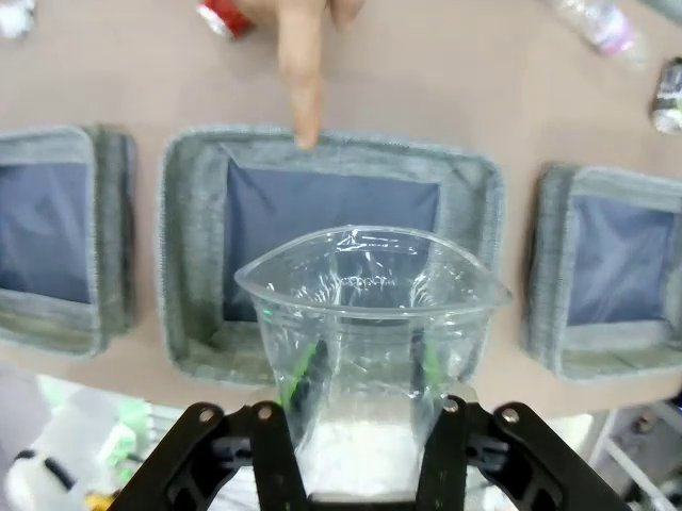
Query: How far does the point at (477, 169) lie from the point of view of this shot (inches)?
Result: 12.8 in
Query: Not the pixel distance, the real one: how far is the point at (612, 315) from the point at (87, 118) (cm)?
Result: 66.9 cm
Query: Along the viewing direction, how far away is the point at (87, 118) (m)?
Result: 0.337 m
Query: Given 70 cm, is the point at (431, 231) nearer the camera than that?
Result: Yes
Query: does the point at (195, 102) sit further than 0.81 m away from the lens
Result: No
